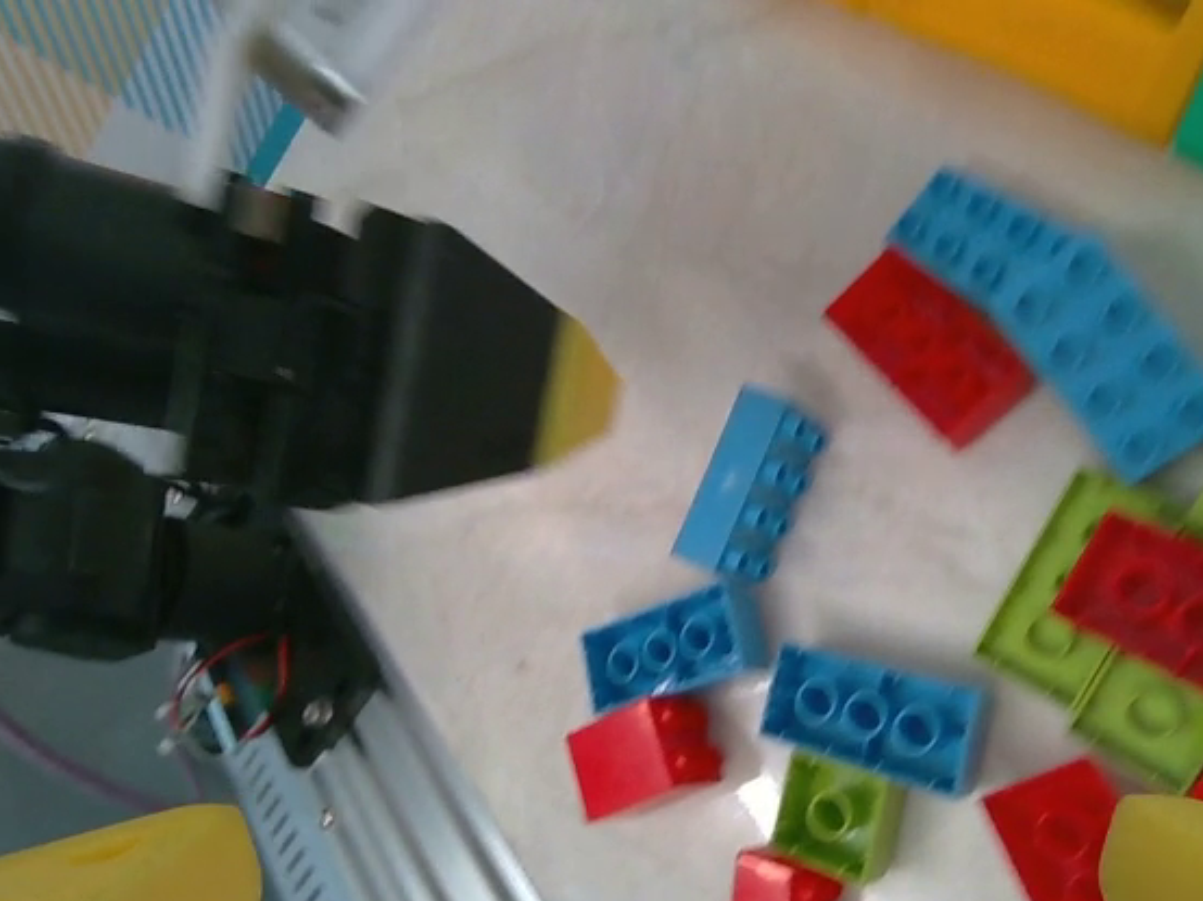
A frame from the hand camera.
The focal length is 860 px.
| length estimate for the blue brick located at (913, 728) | 6.4 cm |
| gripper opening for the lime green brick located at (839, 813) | 3.4 cm |
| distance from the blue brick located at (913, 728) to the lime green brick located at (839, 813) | 3.6 cm |
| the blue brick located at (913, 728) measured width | 3.1 cm |
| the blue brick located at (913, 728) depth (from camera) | 25.1 cm |
